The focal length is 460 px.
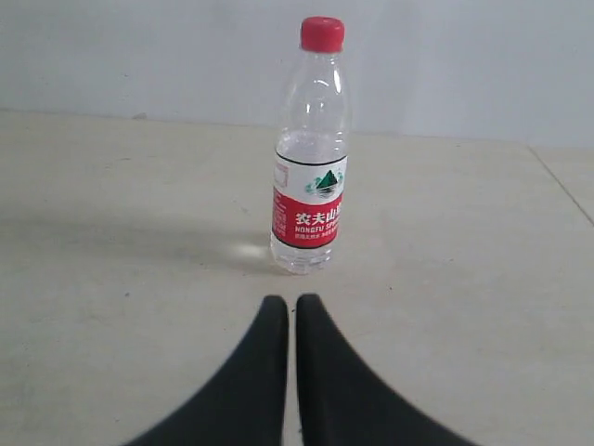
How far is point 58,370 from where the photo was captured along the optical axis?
345mm

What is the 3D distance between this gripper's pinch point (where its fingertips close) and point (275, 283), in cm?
31.5

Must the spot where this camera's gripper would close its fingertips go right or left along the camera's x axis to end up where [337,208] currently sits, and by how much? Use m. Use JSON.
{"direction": "right", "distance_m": 0.038}

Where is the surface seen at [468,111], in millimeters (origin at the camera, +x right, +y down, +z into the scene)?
(255, -135, 680)

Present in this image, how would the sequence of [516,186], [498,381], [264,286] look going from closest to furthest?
[498,381] → [264,286] → [516,186]

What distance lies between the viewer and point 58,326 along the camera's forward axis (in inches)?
14.87

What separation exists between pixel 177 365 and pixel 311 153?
7.68 inches

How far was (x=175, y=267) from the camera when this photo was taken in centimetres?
44.1

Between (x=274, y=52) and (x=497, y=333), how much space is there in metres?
0.445

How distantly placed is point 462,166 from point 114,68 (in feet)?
1.664

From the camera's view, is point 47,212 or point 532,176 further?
point 532,176

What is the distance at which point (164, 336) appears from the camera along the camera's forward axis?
375mm

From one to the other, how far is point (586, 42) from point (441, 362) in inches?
19.77

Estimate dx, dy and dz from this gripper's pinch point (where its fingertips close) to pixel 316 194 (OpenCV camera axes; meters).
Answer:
(0.018, -0.039, 0.267)

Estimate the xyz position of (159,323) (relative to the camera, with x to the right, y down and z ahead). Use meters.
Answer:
(-0.114, 0.101, 0.386)

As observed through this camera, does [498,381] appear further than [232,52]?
No

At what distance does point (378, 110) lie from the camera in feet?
2.233

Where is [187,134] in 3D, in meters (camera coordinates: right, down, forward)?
(-0.159, -0.101, 0.669)

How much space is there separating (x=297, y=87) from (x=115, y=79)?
1.348 ft

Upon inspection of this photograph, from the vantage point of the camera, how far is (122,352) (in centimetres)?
36.1

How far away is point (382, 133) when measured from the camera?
0.703m

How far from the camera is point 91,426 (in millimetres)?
312

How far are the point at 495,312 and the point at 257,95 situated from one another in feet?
1.411

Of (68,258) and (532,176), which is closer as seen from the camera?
(68,258)

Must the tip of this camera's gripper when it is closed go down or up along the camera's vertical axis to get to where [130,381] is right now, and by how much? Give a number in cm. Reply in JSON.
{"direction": "down", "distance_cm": 10.0}

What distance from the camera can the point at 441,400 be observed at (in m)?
0.343

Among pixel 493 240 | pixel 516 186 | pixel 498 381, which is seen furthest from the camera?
pixel 516 186
